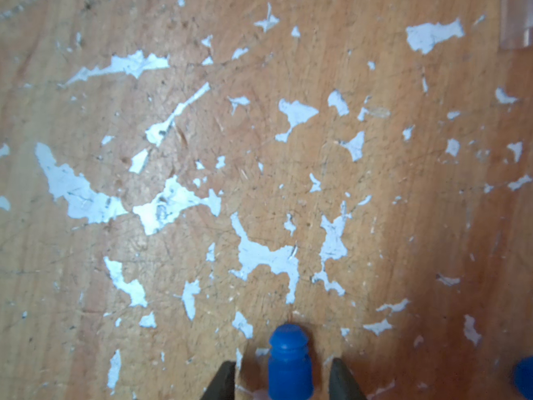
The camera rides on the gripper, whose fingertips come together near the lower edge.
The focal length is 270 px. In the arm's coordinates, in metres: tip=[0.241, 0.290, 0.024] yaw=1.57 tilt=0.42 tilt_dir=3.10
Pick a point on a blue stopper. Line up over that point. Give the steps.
Blue stopper: at (289, 372)
Where the gripper would land: (284, 374)
Offset right in the picture ≈ 0.002 m
Offset up in the picture ≈ 0.003 m
Picture right, in the arm's axes = (cos(yaw), sin(yaw)) = (cos(1.57), sin(1.57)) = (0.001, 1.000)
Picture up, in the arm's axes = (-sin(yaw), cos(yaw)) = (-1.000, 0.001)
Move = offset right × picture right + offset up × picture up = 0.002 × (0.001, 1.000) + 0.003 × (-1.000, 0.001) = (-0.003, 0.002) m
Goal = tip + move = (0.241, 0.290) + (-0.003, 0.002) = (0.238, 0.292) m
Length of the move = √((-0.003)² + 0.002²) = 0.004 m
Already lined up (within 0.02 m)? 0.004 < 0.02, so yes
